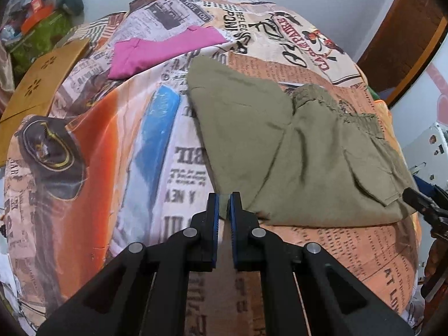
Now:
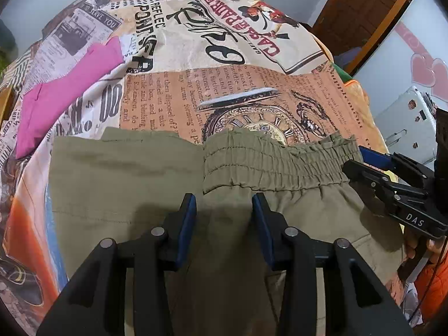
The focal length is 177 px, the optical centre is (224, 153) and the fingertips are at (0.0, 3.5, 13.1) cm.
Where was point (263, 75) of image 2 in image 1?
[317, 78]
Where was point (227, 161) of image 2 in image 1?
[311, 93]
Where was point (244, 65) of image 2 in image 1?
[307, 69]
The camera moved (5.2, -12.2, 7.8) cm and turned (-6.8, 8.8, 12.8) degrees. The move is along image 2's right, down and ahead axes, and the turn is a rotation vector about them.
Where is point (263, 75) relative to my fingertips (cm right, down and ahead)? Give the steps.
Match in image 1: (317, 78)
Lens distortion: too large to triangulate
Depth by eye ≈ 25.3 cm
Right of the camera ≈ 6.0 cm
Down from the camera ≈ -12.1 cm
Offset = (right, down, depth) − fingertips = (6.0, -12.1, 25.3) − (0.0, 3.5, 13.1) = (6.0, -15.6, 12.2) cm
Is that point where the fingertips would close? no
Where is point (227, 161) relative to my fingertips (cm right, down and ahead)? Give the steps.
Match in image 1: (311, 93)
Lens distortion: too large to triangulate
Depth by eye ≈ 12.4 cm
Right of the camera = (x − centre x) × depth ÷ focal length = (227 − 224) × 12.4 ÷ 177 = 0.2 cm
Down from the camera = (y − centre y) × depth ÷ focal length = (161 − 153) × 12.4 ÷ 177 = 0.6 cm
Offset = (right, down, depth) − fingertips = (0.2, 0.6, 12.4) − (0.0, 3.5, 13.1) = (0.2, -2.9, -0.7) cm
Is that point where the fingertips would close? no
